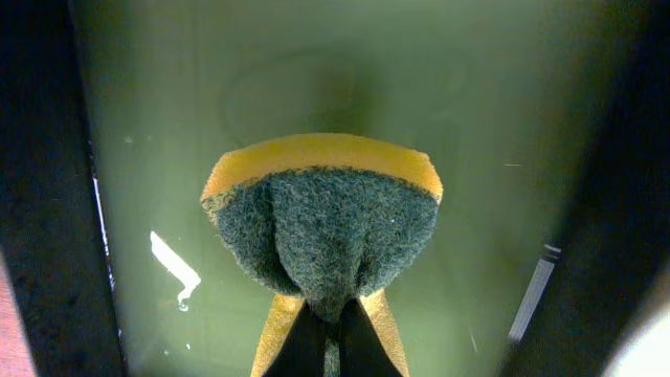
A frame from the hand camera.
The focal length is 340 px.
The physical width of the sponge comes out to 0.057 m.
